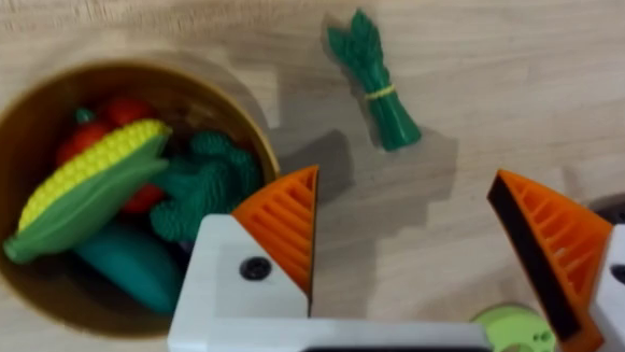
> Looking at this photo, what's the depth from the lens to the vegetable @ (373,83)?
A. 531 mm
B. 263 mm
B.
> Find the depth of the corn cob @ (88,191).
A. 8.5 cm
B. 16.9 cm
B.
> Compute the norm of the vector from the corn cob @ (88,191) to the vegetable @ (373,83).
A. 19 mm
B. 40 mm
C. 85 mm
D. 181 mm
D.
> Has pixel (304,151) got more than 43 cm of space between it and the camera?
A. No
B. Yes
A.
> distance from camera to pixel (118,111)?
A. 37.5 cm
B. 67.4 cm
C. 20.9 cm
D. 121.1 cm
C.
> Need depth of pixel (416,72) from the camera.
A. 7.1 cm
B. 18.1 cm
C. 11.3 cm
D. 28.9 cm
D.
